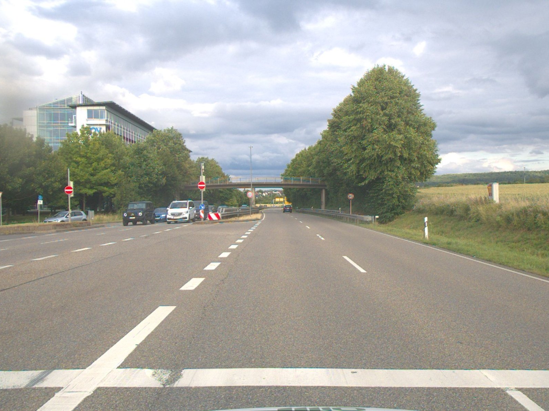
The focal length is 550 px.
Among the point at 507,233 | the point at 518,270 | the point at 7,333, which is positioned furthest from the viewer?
the point at 507,233

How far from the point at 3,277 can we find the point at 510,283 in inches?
411

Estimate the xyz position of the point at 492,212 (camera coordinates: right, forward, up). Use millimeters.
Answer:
(11298, 28347, -361)

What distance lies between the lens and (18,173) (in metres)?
57.7

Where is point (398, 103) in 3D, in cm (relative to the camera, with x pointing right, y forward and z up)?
(1082, 4802, 849)

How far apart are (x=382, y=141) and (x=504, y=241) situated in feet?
76.5

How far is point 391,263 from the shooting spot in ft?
47.9

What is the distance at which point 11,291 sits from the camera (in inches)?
387

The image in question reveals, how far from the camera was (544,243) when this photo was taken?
20410 millimetres

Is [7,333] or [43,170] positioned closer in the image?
[7,333]

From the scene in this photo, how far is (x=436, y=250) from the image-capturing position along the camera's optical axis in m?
18.7

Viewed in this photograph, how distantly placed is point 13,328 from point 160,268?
6.57 meters

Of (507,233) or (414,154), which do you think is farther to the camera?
(414,154)

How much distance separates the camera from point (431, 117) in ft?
161

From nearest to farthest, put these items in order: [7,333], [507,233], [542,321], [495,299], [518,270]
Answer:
[7,333] < [542,321] < [495,299] < [518,270] < [507,233]

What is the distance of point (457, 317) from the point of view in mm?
7605

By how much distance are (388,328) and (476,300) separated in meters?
2.79

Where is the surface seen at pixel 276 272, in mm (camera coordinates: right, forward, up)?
(39, 12555, -1444)

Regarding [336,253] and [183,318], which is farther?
[336,253]

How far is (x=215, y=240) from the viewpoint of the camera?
23.6 m

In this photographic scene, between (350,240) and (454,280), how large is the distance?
1282 centimetres

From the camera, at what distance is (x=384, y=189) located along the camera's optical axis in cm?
4631

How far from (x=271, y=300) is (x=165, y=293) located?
2014mm
